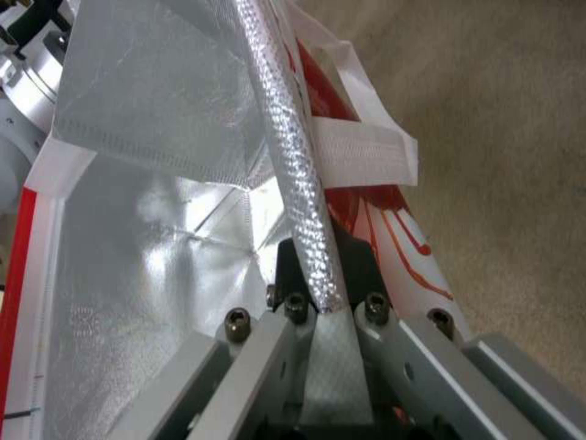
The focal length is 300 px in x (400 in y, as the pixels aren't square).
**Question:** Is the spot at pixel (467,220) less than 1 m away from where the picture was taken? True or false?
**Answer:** True

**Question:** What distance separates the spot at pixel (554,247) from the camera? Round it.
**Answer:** 0.54 m

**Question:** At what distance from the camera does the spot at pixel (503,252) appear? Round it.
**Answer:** 0.57 m

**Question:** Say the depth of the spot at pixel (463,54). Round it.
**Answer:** 0.79 m

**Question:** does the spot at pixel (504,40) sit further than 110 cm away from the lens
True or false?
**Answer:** False

